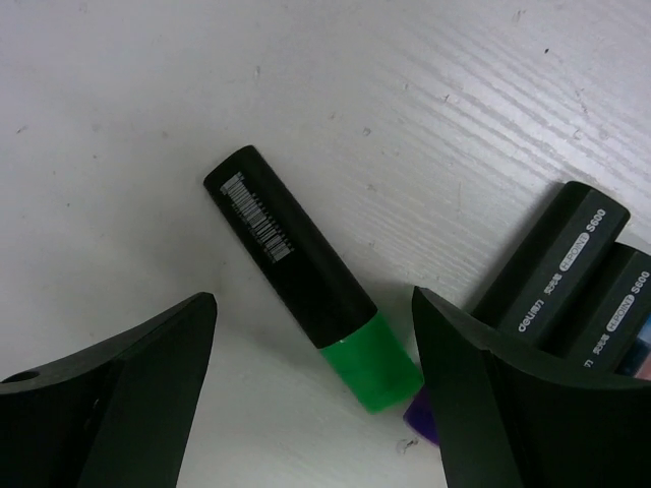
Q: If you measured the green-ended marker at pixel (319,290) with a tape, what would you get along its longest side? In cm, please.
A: 10.2
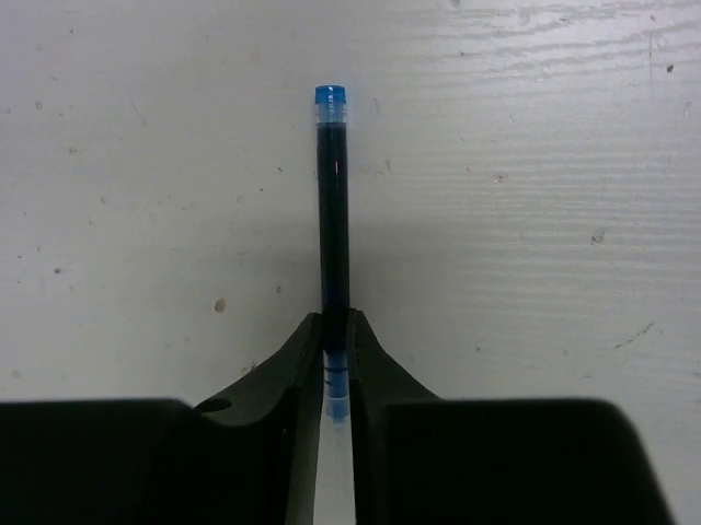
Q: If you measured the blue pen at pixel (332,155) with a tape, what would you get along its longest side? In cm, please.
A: 11.6
